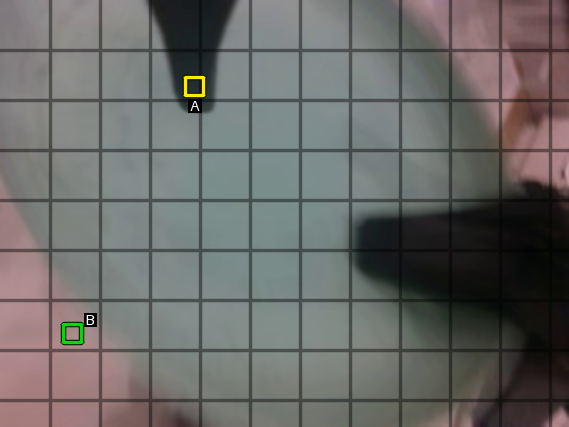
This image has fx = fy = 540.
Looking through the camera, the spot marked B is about 310 millimetres away.
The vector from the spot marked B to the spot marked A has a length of 245 millimetres.
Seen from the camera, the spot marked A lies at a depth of 110 millimetres.
